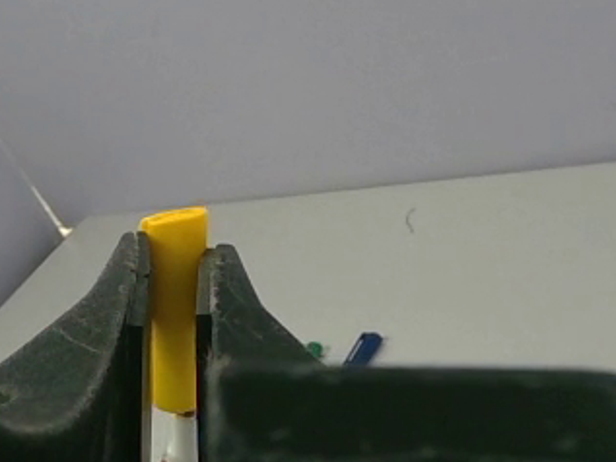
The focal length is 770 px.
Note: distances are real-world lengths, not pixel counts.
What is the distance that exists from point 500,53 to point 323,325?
25.4 cm

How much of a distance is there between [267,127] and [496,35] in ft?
0.808

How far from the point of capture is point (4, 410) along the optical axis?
2.64 inches

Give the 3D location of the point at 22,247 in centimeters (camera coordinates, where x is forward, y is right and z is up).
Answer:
(97.6, -37.6, -2.3)

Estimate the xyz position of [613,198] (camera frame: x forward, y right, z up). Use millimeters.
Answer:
(595, 225, 25)

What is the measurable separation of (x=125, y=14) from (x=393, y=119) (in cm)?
28.1

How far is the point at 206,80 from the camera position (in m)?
0.743

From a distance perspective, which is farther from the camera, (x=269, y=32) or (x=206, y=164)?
(x=206, y=164)

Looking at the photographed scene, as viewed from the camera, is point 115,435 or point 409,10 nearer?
point 115,435

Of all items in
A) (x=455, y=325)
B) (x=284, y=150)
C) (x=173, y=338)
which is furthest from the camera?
(x=284, y=150)

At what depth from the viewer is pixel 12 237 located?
964 millimetres

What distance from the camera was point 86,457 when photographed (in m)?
0.071

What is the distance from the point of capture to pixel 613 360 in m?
0.480

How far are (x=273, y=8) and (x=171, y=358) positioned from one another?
55.5 centimetres

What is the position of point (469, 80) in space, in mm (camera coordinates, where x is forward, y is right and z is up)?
(635, 131, 124)

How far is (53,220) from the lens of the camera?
101.4 centimetres

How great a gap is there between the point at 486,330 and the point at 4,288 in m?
0.652

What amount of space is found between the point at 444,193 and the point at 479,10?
6.59 inches

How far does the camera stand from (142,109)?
80.3cm

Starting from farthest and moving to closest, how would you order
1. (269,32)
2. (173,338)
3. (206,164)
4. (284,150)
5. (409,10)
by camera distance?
(206,164) > (284,150) > (269,32) > (409,10) > (173,338)

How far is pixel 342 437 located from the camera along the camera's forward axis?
0.034 metres

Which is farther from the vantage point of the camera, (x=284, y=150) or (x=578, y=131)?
(x=284, y=150)

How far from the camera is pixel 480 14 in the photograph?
0.593 metres
